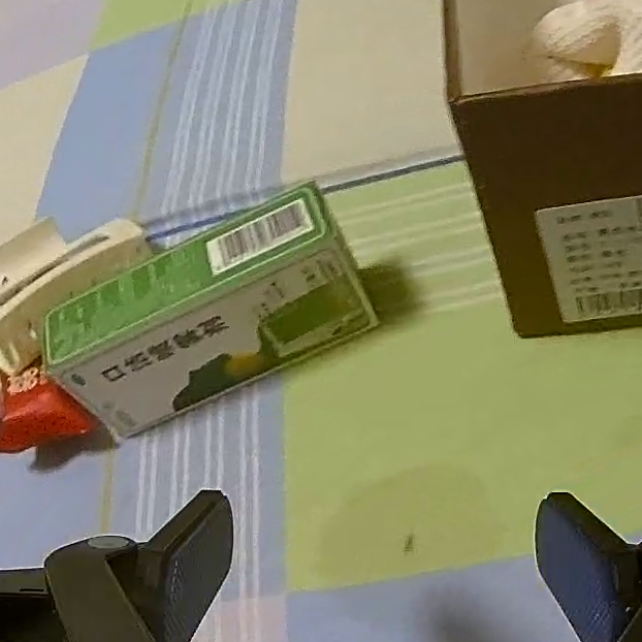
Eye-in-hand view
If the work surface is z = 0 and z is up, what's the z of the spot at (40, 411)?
2.1 cm
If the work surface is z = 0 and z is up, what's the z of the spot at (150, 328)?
5.0 cm
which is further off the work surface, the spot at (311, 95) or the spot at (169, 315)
the spot at (169, 315)
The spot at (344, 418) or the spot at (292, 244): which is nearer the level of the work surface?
the spot at (344, 418)
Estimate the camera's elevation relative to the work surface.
24.4 cm
